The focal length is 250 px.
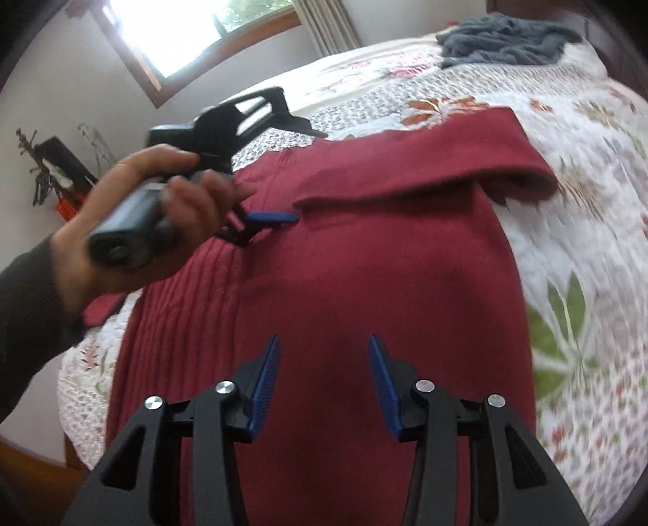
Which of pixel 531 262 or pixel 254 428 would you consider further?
pixel 531 262

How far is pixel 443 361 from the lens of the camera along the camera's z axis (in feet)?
0.459

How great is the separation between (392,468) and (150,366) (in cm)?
27.5

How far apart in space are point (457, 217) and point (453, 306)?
0.277 ft

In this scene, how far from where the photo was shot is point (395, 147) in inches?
10.46

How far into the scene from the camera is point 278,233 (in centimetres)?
26.6

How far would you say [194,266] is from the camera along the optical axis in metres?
0.292

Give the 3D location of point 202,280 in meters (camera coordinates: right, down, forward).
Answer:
(-0.145, 0.005, 0.272)

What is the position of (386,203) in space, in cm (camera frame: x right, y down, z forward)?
(6.0, -7.1, 22.9)

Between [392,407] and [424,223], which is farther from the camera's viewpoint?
[424,223]

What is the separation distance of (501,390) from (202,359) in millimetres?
246

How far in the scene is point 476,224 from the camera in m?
0.176

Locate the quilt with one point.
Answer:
(575, 227)

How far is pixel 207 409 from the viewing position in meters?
0.063

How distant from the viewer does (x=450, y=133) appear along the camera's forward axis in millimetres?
219

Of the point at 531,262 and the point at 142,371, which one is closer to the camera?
the point at 531,262

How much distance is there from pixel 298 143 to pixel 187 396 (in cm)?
45.8

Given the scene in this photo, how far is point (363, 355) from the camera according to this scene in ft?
0.534
